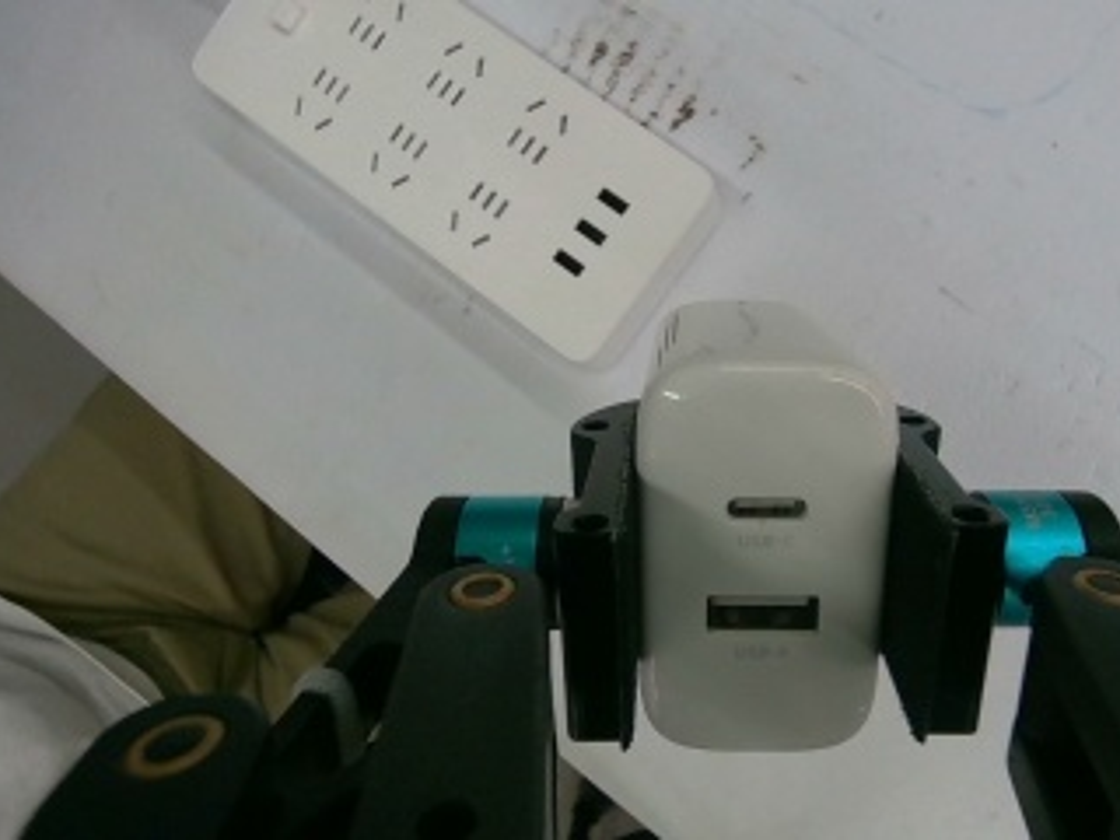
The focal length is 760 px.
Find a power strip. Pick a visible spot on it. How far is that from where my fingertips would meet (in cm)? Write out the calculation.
Where the fingertips would meet: pixel (727, 463), depth ≈ 11.2 cm
Power strip: pixel (547, 201), depth ≈ 28.5 cm
Forward = object depth - fingertip depth = 28.5 - 11.2 = 17.3 cm
Right of the fingertips ≈ -5.4 cm
Down from the fingertips ≈ -8.8 cm
Total distance = sqrt(forward^2 + right^2 + down^2) = sqrt(17.3^2 + (-5.4)^2 + (-8.8)^2) = 20.1 cm
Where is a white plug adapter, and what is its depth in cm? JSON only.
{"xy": [768, 421], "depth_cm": 8.6}
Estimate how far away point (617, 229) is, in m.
0.281
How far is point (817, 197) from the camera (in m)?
0.299
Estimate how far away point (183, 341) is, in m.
0.339
